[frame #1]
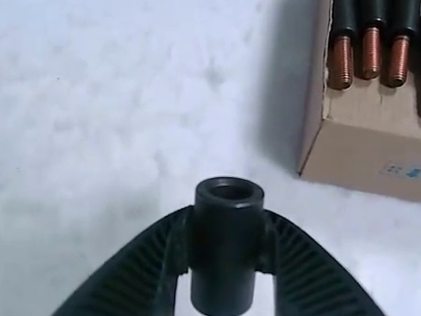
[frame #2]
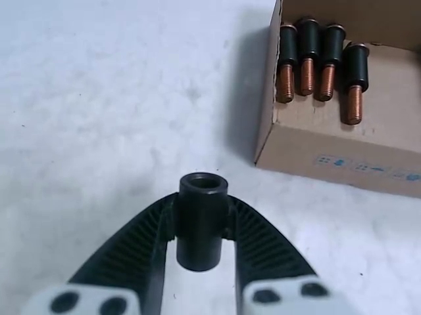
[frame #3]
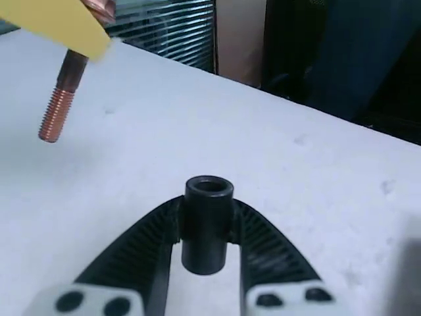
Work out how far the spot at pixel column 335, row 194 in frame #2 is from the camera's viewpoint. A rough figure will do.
20 cm
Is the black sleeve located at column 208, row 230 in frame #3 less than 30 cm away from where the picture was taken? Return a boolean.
true
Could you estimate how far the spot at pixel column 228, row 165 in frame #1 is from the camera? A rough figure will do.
21 cm
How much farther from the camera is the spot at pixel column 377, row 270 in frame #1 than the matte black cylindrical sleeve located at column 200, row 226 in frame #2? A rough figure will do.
6 cm
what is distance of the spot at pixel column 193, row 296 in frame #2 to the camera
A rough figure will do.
16 cm
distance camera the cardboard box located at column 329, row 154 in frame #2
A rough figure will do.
17 cm
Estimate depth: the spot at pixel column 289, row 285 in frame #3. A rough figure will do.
8 cm
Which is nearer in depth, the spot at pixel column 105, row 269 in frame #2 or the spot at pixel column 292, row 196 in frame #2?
the spot at pixel column 105, row 269 in frame #2
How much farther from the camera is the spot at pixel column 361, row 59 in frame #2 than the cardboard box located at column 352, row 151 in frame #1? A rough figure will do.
5 cm
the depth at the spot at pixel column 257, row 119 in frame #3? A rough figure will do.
39 cm
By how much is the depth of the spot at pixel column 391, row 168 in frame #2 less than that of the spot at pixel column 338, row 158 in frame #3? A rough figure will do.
18 cm
